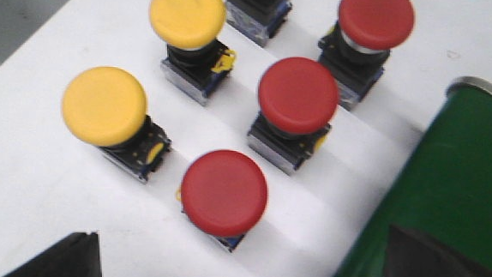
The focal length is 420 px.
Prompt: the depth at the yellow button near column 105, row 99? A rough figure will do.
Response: 19 cm.

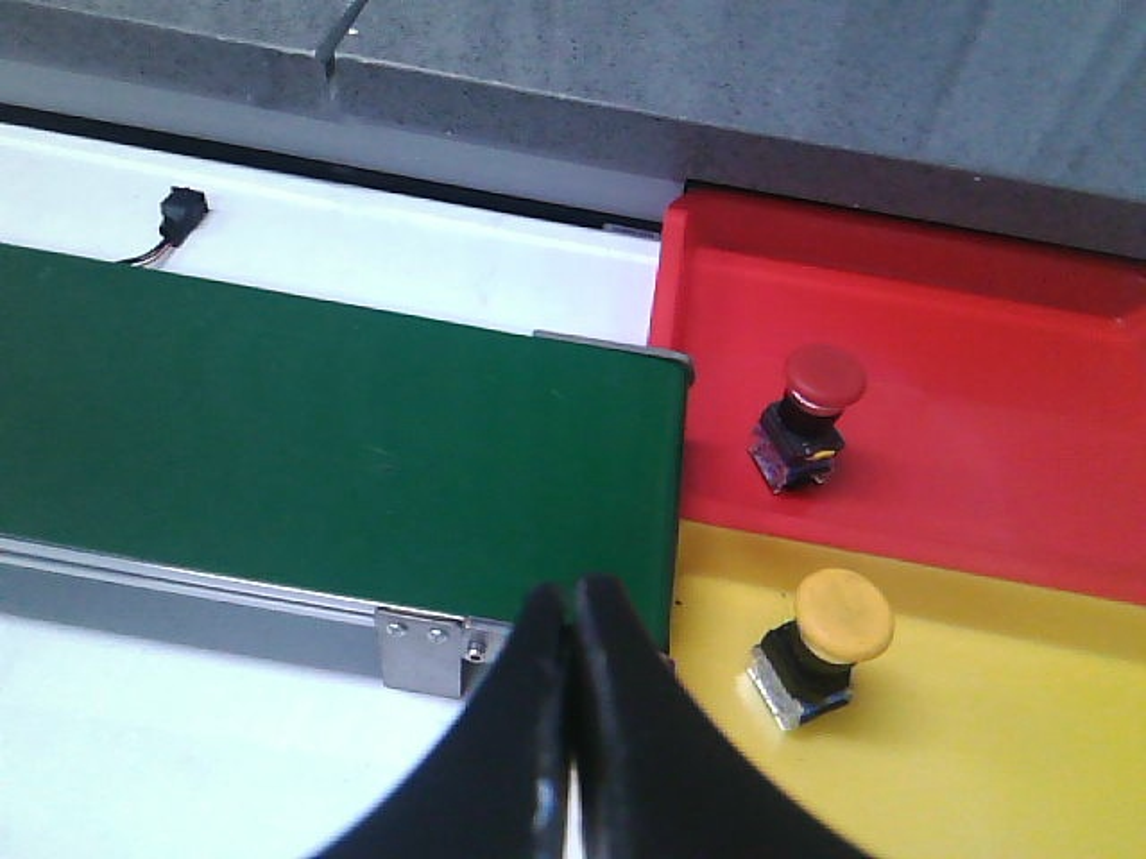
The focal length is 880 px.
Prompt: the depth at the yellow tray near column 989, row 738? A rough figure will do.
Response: 39 cm.

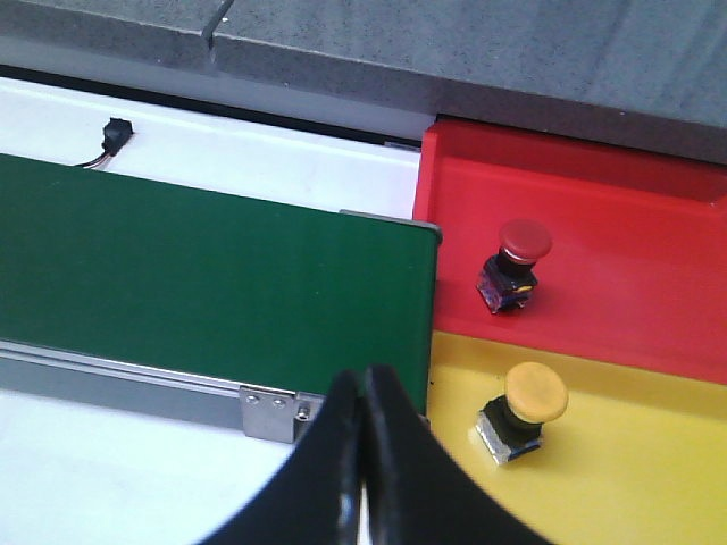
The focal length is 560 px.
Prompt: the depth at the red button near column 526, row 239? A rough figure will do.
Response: 41 cm.

